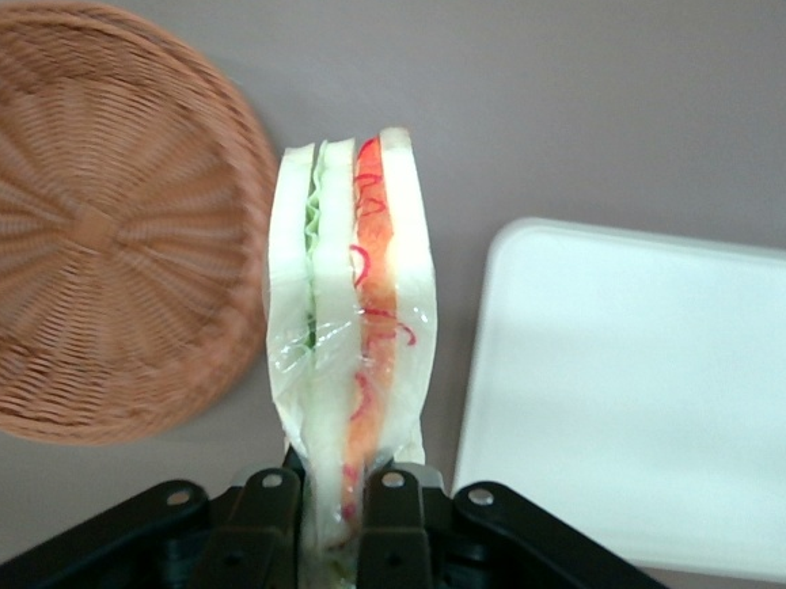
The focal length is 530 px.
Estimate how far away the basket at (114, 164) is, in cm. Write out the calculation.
True size ≈ 28.4 cm
Edge pixels: (112, 8), (112, 441)
Size in the image = 441 − 8 = 433 px
Depth = focal length × true size ÷ size in the image = 530 × 28.4 ÷ 433 = 34.8 cm
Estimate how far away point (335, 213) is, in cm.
16.4
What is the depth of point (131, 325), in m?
0.40
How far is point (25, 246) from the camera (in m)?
0.39
